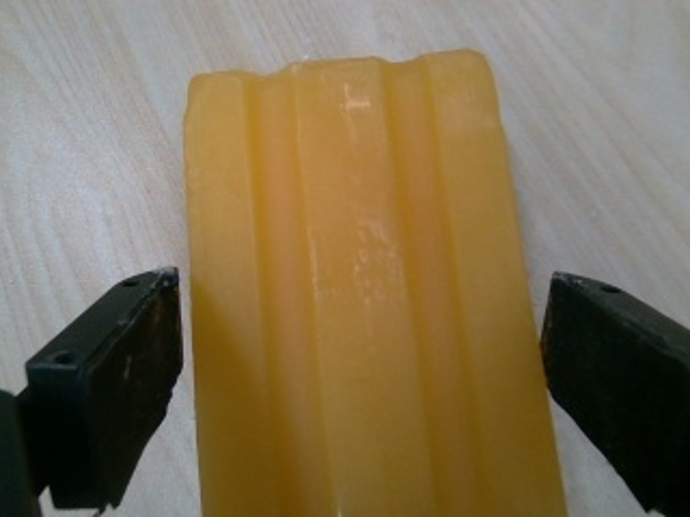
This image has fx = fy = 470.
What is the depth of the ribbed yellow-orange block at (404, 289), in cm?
10.1
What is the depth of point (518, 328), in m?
0.099
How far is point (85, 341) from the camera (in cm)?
6.6
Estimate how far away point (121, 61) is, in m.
0.140
